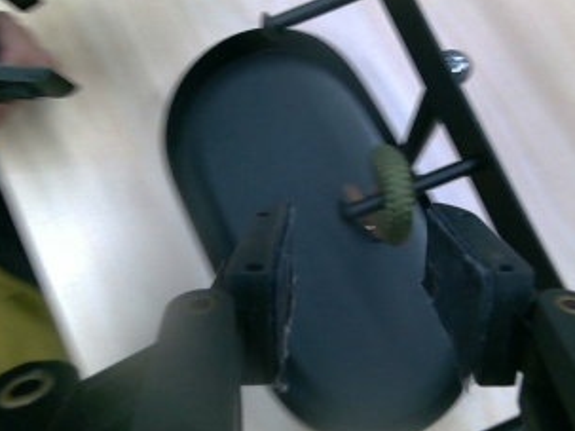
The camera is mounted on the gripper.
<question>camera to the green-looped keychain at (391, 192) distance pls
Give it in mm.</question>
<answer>120 millimeters</answer>
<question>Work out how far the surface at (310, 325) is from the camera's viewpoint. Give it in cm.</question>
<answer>30 centimeters</answer>
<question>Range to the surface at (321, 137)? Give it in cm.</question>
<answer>31 centimeters</answer>
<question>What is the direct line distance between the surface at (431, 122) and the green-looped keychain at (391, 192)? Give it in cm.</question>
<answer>6 centimeters</answer>
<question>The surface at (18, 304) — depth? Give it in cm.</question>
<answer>39 centimeters</answer>
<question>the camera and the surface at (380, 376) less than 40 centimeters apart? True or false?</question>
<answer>true</answer>
